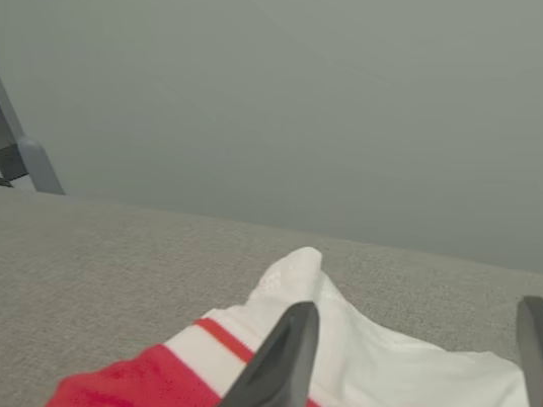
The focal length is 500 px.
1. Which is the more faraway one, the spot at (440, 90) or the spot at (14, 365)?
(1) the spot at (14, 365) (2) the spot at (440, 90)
(2) the spot at (440, 90)
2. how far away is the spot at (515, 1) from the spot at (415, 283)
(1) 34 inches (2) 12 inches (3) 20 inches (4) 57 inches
(2) 12 inches
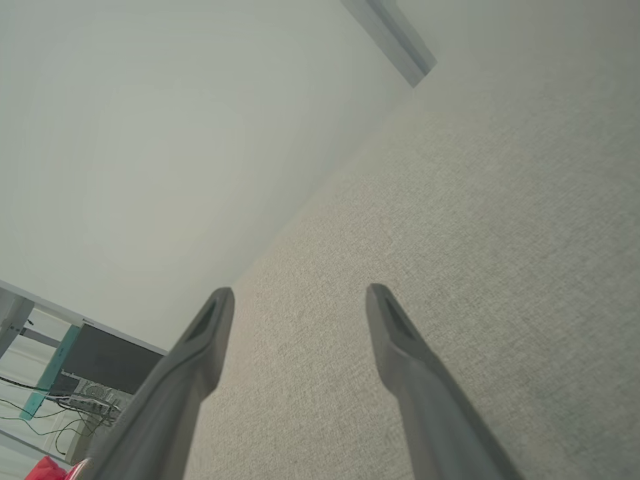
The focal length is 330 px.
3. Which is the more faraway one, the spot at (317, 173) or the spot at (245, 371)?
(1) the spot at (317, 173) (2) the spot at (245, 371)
(1) the spot at (317, 173)
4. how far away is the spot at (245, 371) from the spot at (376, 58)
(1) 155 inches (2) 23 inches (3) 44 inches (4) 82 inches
(2) 23 inches
